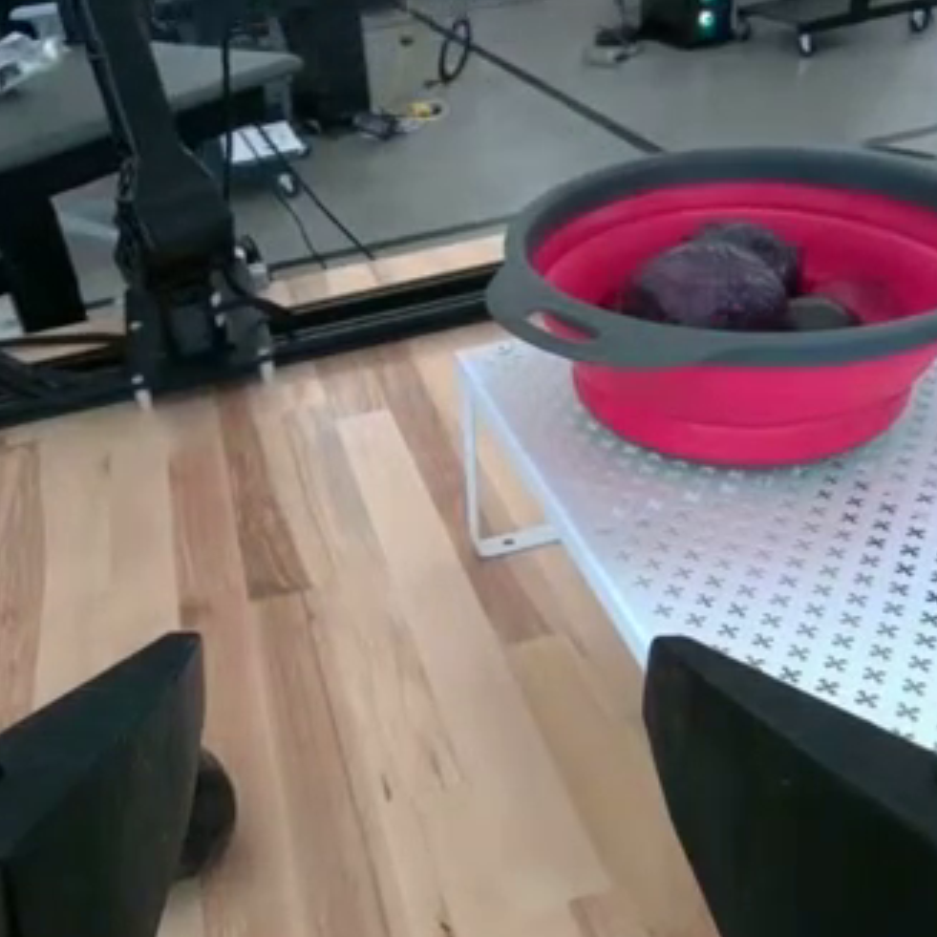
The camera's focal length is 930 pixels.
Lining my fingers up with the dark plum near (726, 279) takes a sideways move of 13.2 centimetres to the right.
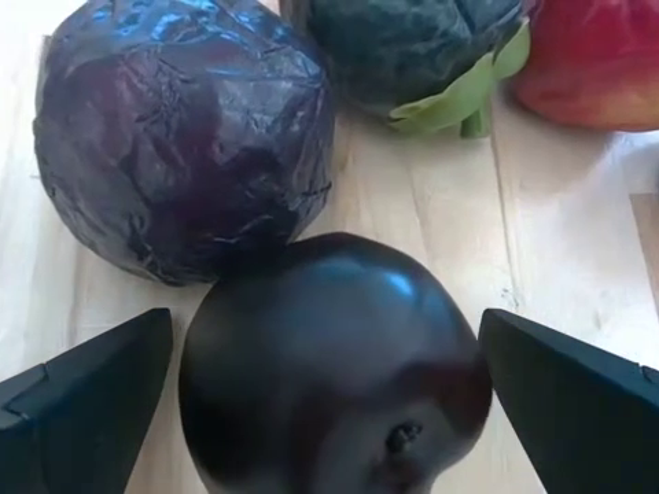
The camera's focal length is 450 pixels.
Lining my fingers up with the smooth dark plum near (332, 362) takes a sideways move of 0.4 centimetres to the left.
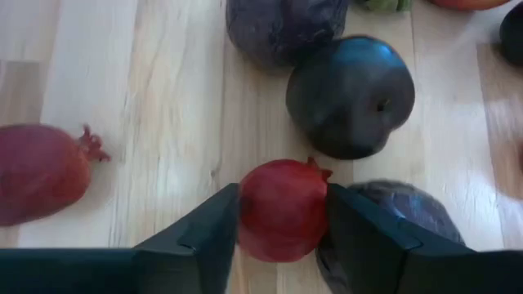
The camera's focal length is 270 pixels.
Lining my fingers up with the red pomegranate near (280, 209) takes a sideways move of 0.3 centimetres to the left.
